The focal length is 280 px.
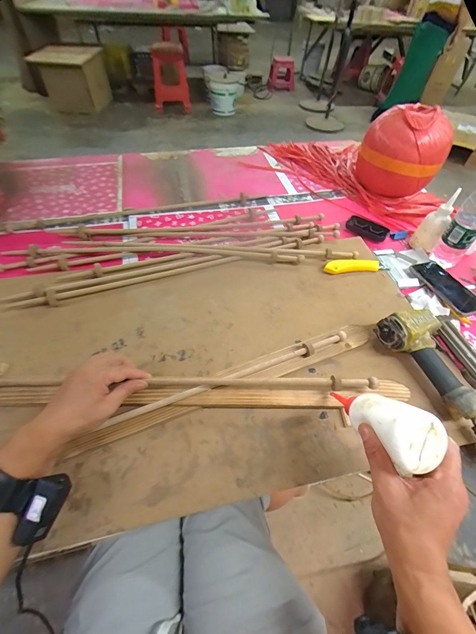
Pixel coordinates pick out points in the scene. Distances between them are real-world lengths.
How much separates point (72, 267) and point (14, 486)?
1.489 ft

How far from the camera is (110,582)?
0.368 meters

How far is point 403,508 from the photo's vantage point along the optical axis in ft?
0.899

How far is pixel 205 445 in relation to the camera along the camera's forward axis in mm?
432

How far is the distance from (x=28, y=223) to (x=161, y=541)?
781mm

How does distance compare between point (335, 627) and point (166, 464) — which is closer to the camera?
point (166, 464)

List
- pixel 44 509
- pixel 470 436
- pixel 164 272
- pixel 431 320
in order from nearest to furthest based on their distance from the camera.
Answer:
1. pixel 44 509
2. pixel 470 436
3. pixel 431 320
4. pixel 164 272

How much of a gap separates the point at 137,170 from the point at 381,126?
70.0cm

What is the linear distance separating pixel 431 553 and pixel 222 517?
0.889 feet

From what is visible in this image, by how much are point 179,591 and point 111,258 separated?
0.627m

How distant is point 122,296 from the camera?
0.599 metres

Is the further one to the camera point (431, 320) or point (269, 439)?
point (431, 320)

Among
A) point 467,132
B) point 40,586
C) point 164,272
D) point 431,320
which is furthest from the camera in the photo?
point 467,132

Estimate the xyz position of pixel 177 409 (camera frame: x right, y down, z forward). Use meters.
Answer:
(-0.097, 0.148, 0.453)

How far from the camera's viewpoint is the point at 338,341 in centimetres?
52.7

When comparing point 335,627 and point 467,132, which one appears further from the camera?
point 467,132

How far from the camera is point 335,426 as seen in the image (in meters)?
0.455

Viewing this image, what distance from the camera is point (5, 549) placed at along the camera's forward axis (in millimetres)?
318

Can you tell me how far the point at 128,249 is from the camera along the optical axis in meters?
0.673

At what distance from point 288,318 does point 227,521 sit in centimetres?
36.2

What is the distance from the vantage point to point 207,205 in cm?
81.1

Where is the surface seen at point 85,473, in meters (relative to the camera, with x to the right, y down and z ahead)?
(-0.217, 0.223, 0.402)

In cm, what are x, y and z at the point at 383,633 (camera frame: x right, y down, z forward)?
(12.7, 27.6, 24.6)
